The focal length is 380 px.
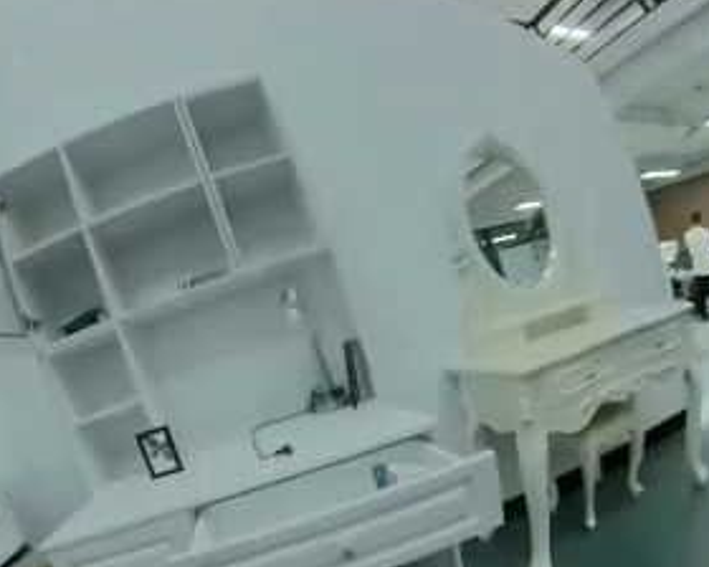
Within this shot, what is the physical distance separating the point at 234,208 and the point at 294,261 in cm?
35.3

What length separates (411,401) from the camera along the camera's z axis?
4.630 feet

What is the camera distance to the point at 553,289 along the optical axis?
5.450 feet

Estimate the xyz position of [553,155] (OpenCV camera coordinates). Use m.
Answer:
(0.899, -0.611, 1.800)

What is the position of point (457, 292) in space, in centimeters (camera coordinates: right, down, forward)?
(39.3, 2.5, 153.7)

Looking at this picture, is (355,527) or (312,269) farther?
(312,269)

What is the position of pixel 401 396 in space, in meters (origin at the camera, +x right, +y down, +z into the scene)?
(0.184, 0.406, 1.403)

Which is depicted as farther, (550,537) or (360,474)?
(550,537)

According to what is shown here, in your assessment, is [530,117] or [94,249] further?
[530,117]

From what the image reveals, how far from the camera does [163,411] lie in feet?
3.807

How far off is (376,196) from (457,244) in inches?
14.26

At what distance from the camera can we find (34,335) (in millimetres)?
918

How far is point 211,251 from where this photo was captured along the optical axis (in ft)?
4.356

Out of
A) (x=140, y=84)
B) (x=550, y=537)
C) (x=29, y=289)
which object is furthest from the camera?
(x=140, y=84)

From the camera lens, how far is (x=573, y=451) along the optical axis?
157.3cm

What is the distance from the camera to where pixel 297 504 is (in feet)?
2.339

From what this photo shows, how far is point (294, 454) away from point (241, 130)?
47.25 inches

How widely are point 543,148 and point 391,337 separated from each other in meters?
1.150

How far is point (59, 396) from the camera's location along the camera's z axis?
35.80 inches

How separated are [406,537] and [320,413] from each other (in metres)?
0.669

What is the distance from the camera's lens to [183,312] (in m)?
1.259

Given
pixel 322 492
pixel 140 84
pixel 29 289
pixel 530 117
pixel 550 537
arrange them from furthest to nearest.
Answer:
pixel 530 117
pixel 140 84
pixel 550 537
pixel 29 289
pixel 322 492

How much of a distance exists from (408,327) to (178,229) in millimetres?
907
